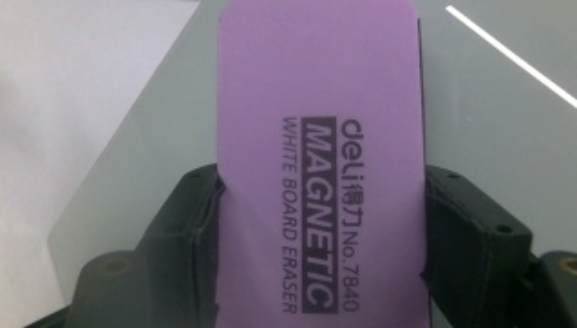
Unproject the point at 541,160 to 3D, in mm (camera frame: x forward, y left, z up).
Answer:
(117, -75, 1)

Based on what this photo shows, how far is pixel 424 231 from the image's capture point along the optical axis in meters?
0.088

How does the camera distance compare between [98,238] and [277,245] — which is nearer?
[277,245]

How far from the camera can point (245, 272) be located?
9.1 centimetres

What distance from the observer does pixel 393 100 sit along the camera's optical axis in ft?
0.290

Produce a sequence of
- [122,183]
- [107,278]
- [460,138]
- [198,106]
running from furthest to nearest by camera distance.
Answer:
1. [122,183]
2. [198,106]
3. [460,138]
4. [107,278]

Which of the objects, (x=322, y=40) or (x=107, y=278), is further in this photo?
(x=322, y=40)

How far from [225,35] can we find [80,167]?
9.66 inches

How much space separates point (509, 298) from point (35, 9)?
46.2 centimetres

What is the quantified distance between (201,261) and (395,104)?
5.3 cm

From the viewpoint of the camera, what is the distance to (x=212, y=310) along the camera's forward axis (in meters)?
0.081

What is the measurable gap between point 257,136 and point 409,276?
46 mm

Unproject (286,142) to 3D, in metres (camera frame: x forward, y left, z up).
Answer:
(0.091, 0.000, 0.005)

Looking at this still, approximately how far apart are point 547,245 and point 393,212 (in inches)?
2.33

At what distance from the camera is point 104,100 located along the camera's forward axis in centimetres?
34.4

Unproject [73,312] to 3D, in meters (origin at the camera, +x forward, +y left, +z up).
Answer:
(0.056, 0.031, -0.021)

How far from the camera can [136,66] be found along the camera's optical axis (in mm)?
390

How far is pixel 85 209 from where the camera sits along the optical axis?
22.1 centimetres

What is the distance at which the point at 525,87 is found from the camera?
120 mm

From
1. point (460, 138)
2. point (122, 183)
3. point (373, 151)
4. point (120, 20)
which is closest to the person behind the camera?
point (373, 151)

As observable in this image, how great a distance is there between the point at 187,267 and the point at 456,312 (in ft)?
0.172

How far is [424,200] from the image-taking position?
0.088 m

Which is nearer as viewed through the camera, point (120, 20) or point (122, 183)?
point (122, 183)
